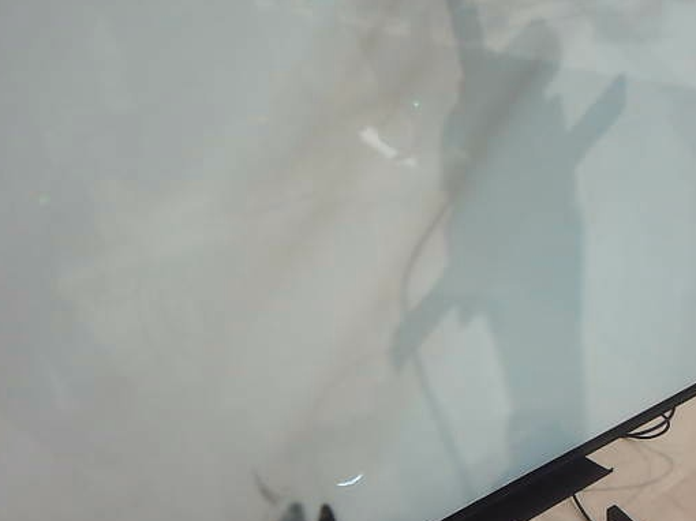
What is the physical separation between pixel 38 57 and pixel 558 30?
29.1 centimetres

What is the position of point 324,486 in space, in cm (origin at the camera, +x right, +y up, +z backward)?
(-1.8, -16.7, -45.3)

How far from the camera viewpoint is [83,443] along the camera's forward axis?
1.192 ft

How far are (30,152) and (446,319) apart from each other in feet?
0.91

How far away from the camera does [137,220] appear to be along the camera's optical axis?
0.33 metres

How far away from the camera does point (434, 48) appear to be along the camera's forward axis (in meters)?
0.36

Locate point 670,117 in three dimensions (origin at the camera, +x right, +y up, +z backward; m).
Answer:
(0.236, 0.104, -0.452)

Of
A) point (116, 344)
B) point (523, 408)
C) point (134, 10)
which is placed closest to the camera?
point (134, 10)

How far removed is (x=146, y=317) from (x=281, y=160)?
0.12 meters

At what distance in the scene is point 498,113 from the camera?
0.39 metres

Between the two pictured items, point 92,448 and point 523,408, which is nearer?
point 92,448

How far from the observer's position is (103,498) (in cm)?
38.2

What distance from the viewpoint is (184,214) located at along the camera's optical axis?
336mm

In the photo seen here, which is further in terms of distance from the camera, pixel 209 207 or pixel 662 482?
pixel 662 482

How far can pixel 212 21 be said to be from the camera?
305mm

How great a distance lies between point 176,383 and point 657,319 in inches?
16.13

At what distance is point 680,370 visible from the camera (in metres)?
0.58

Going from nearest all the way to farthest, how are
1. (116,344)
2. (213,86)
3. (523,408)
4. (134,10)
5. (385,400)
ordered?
(134,10) → (213,86) → (116,344) → (385,400) → (523,408)

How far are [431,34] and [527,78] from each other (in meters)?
0.08

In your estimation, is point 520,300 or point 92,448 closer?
point 92,448

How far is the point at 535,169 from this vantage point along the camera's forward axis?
0.42 meters

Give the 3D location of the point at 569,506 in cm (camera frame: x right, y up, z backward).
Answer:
(46.4, -51.6, -127.3)
